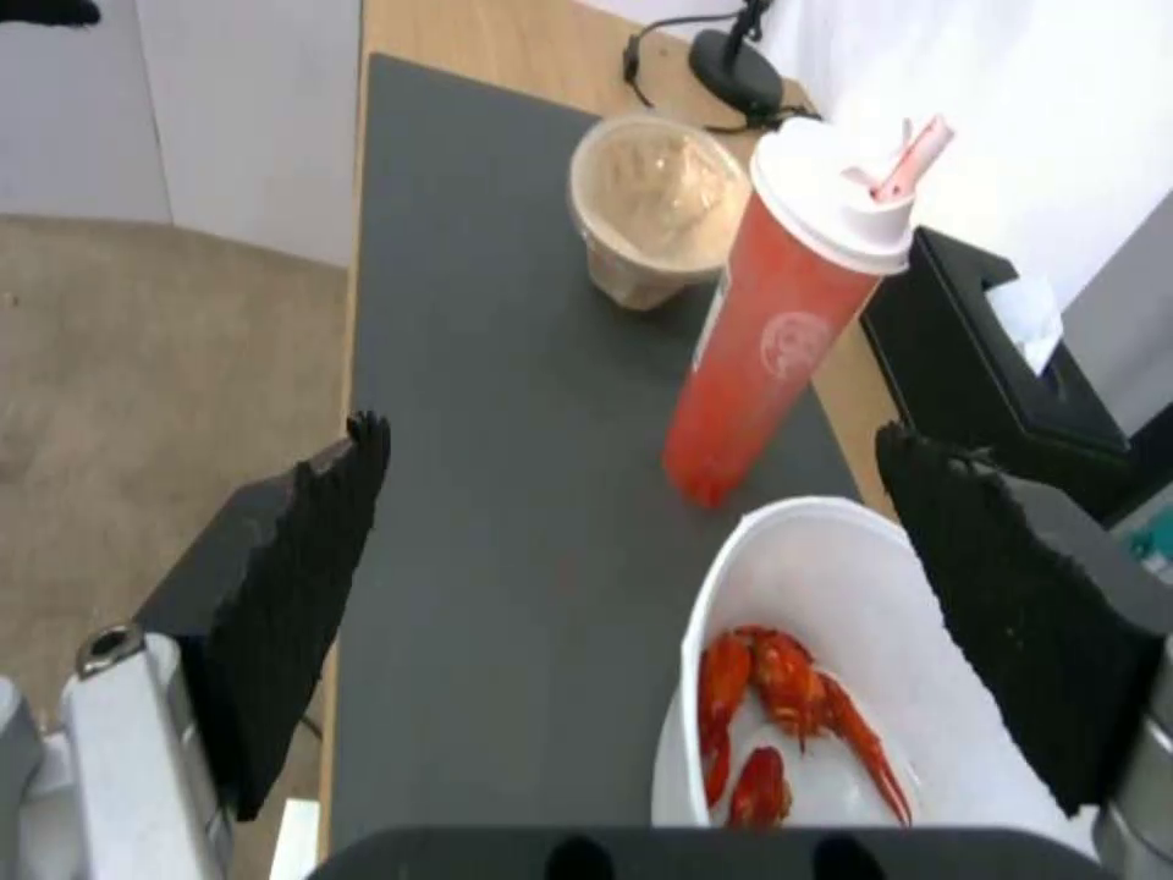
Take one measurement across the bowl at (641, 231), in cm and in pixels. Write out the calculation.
True size ≈ 16.8 cm
Edges: (617, 300), (679, 123)
Apparent size = √((679 − 617)² + (300 − 123)²) = 188 px
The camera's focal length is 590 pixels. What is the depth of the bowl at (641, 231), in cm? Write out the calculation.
Distance from the camera = focal length × true size / apparent size = 590 × 16.8 / 188 = 52.7 cm
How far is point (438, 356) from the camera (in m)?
0.416
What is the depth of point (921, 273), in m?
0.568
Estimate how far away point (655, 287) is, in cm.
47.5
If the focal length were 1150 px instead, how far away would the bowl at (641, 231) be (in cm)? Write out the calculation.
Distance from the camera = focal length × true size / apparent size = 1150 × 16.8 / 188 = 102.8 cm
